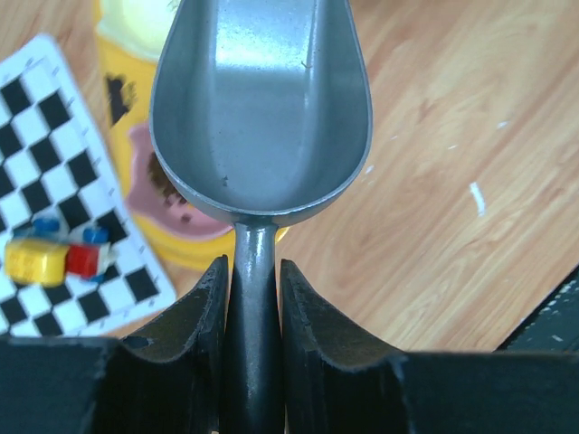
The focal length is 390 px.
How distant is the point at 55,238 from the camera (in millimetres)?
419

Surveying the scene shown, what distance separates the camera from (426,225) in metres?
0.40

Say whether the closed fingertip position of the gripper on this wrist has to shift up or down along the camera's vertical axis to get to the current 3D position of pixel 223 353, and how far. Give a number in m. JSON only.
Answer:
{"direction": "down", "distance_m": 0.020}

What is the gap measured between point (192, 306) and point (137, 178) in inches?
12.64

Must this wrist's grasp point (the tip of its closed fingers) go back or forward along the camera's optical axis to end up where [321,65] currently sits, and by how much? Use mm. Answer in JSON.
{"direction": "forward", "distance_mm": 23}

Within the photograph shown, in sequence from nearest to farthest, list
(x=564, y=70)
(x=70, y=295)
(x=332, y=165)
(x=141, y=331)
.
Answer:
(x=141, y=331), (x=332, y=165), (x=564, y=70), (x=70, y=295)

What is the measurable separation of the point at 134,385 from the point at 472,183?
40.1 centimetres

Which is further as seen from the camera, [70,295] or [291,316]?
[70,295]

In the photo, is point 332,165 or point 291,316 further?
point 332,165

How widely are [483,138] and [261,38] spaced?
0.29 metres

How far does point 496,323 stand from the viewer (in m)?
0.41

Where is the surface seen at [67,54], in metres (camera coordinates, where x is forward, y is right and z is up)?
(0.415, -0.247, 0.181)

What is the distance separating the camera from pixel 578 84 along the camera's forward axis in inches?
14.44

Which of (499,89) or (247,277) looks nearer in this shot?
(247,277)

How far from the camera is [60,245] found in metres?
0.39

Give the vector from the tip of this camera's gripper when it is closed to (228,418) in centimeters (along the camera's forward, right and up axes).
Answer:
(-4.7, -0.3, -3.4)

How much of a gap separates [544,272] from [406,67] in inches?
9.37

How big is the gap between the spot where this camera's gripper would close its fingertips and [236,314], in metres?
0.03

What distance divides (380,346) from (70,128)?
18.09 inches

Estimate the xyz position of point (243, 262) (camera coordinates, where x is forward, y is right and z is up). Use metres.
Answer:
(0.128, -0.015, -0.015)

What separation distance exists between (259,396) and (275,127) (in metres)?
0.11

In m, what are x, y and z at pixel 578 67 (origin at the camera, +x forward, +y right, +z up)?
(0.365, 0.255, 0.133)

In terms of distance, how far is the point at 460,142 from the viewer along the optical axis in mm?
385

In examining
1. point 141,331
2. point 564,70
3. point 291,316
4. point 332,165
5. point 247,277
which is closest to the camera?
point 141,331

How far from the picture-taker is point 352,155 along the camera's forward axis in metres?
0.15

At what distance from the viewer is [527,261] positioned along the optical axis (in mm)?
394

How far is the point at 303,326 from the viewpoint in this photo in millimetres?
85
